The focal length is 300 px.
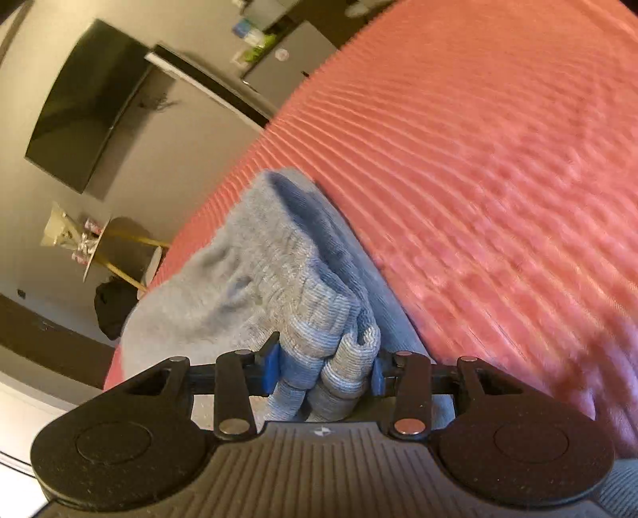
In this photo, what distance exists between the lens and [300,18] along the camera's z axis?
93.5 cm

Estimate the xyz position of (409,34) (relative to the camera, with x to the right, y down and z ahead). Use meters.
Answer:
(0.112, -0.312, 0.284)

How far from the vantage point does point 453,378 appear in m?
0.083

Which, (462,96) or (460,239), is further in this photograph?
(462,96)

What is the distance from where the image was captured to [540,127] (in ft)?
0.433

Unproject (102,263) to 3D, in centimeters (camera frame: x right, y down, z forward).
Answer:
(-137.6, -6.2, 148.9)

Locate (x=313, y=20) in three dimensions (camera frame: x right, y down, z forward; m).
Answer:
(-0.044, -1.102, 0.955)

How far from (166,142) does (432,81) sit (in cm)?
177.6

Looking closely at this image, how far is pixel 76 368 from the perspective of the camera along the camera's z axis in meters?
2.279

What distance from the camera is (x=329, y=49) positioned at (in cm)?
102.6

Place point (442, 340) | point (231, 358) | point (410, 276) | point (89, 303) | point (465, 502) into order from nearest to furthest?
1. point (465, 502)
2. point (231, 358)
3. point (442, 340)
4. point (410, 276)
5. point (89, 303)

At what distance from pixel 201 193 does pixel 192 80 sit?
815mm

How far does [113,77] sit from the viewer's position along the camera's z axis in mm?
1055

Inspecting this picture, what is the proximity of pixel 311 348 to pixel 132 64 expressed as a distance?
71.08 inches

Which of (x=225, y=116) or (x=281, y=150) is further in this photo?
(x=225, y=116)

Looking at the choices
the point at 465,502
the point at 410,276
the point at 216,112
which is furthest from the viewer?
the point at 216,112

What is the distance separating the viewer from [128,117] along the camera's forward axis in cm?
131.4

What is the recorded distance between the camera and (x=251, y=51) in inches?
46.04

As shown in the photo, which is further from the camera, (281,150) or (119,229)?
(119,229)

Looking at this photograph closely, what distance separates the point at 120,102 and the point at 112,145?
31.9cm

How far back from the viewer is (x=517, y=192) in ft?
0.436

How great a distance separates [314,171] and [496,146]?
179 mm

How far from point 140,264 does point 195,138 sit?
3.307 feet
